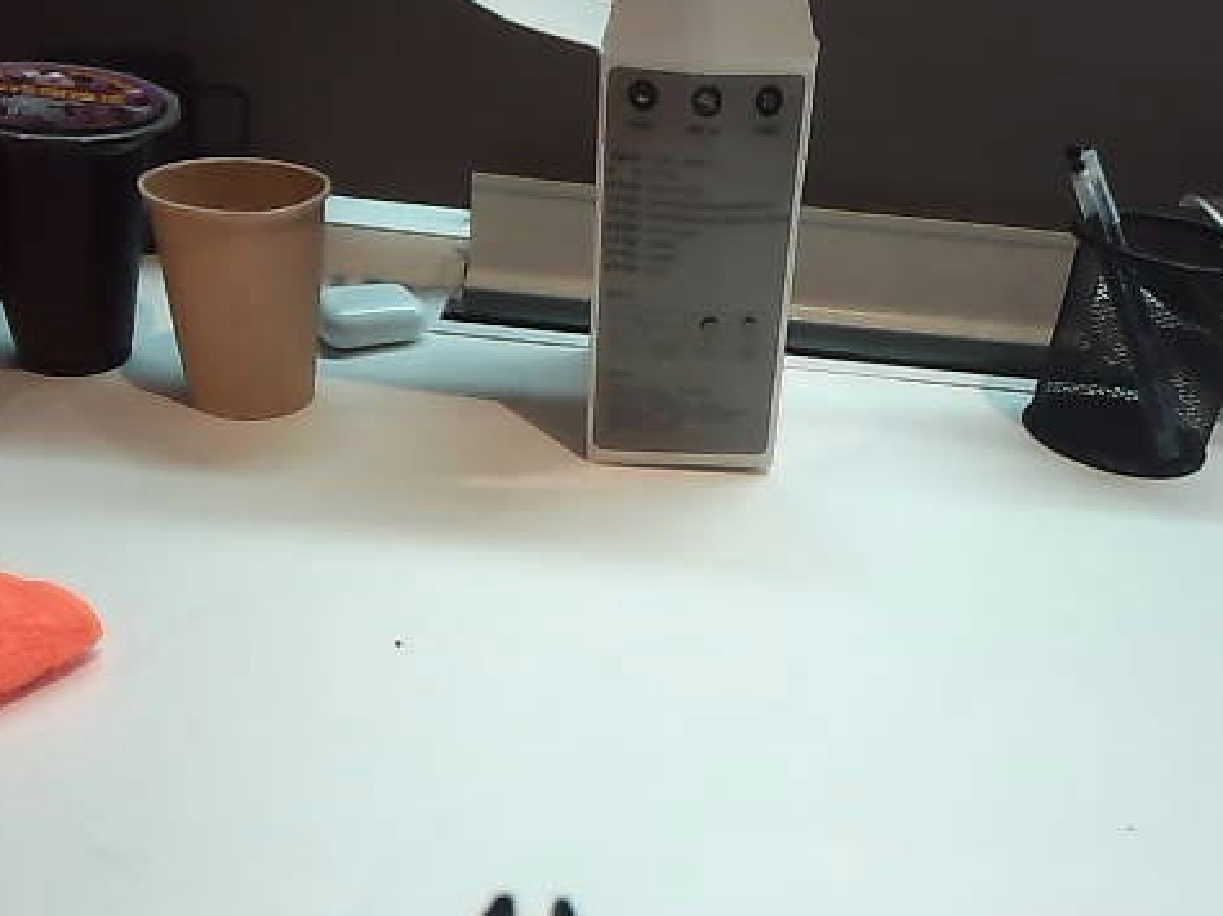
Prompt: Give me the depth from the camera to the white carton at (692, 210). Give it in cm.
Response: Around 44.2 cm.

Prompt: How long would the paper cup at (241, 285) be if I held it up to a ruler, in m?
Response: 0.111 m or so.

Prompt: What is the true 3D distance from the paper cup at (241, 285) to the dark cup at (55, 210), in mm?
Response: approx 79 mm

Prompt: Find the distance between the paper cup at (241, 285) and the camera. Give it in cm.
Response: Around 46.6 cm.

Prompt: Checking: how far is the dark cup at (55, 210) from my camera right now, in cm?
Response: It's about 46.7 cm away.

